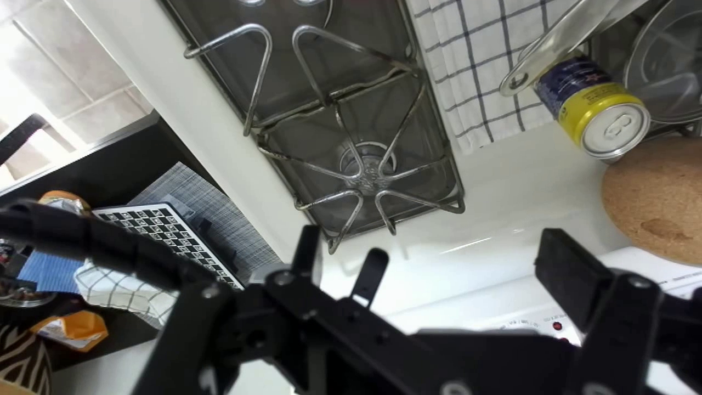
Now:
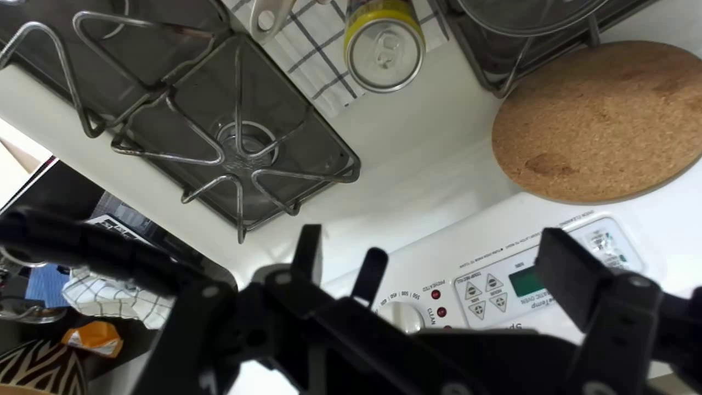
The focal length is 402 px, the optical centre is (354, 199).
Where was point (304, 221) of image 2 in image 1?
[387, 241]
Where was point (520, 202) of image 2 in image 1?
[633, 255]
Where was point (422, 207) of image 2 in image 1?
[507, 243]
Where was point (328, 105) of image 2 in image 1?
[469, 144]
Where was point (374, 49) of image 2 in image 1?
[609, 124]
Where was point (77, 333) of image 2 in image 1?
[58, 322]
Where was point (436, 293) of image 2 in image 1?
[558, 325]
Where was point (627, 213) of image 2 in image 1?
out of view
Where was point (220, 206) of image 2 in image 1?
[318, 216]
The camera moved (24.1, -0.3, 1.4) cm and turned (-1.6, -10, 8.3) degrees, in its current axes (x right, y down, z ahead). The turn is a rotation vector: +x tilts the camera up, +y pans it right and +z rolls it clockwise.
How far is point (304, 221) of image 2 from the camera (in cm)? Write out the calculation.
In image 1: (387, 241)
Lens distortion: small
Without the rotation = (387, 241) rotated by (1.6, 10, -8.3) degrees = (464, 220)
Shift in x = 464 - 304 = 160 px
Pixels from centre = 464 - 354 = 110 px
Depth = (focal length * move right - pixels from centre * move ahead) / shift = (402 * 24.1 - 110 * 1.4) / 160 = (9688.2 - 154) / 160 = 9534.2 / 160 = 59.6 cm
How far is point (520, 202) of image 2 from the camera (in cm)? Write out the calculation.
In image 1: (633, 255)
Lens distortion: small
Without the rotation = (633, 255) rotated by (1.6, 10, -8.3) degrees = (757, 199)
Shift in x = 757 - 520 = 237 px
Pixels from centre = 757 - 354 = 403 px
Depth = (focal length * move right - pixels from centre * move ahead) / shift = (402 * 24.1 - 403 * 1.4) / 237 = (9688.2 - 564.2) / 237 = 9124 / 237 = 38.5 cm
